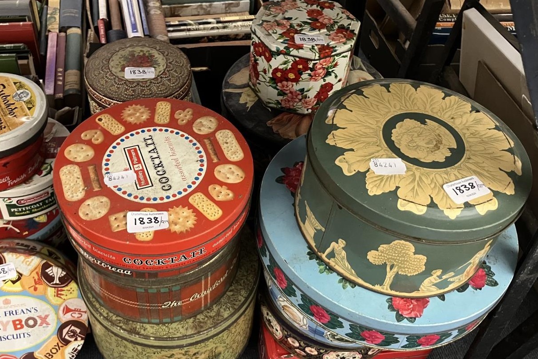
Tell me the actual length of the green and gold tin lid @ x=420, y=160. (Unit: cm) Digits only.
23.5
